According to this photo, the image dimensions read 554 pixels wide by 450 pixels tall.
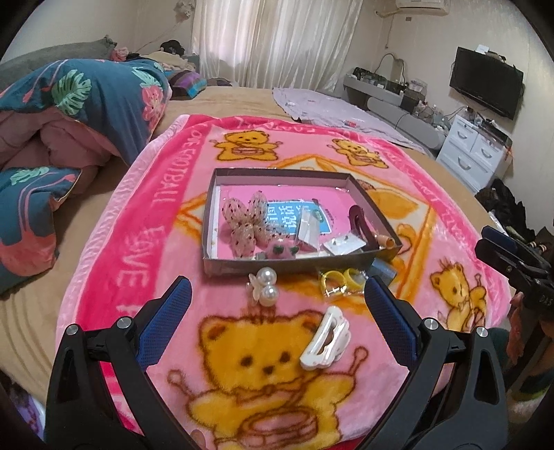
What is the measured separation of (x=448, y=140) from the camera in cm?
124.6

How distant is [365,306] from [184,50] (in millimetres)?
2905

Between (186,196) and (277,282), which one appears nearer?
(277,282)

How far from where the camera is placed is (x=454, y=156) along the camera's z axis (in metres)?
1.21

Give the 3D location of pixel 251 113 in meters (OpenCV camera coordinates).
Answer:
(-0.111, -0.486, 0.876)

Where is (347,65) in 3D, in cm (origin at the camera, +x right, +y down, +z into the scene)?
(100.3, -219.9, 231.4)

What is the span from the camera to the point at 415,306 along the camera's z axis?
0.847 ft

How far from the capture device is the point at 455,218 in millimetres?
476

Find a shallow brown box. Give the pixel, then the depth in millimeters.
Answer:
(298,264), 266 millimeters

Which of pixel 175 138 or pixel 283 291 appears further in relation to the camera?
pixel 175 138

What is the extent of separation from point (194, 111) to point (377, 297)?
100.6 cm

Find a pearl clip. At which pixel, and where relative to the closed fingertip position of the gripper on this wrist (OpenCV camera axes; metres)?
[265, 289], offset (-0.012, 0.043, 0.104)

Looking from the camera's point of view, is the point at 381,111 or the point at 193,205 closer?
the point at 193,205

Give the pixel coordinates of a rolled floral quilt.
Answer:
(69,114)

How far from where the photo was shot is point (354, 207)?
38.2 cm

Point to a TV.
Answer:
(485, 81)

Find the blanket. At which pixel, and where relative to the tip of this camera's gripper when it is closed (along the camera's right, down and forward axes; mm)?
(114,249), offset (-255, 11, 134)

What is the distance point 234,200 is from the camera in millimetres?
312

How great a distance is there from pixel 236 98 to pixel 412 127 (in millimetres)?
1604

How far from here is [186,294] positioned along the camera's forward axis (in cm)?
10.4

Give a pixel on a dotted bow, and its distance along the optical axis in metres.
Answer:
(247, 222), 0.317 metres

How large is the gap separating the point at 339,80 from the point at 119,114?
306.7 cm

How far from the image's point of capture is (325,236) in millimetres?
349
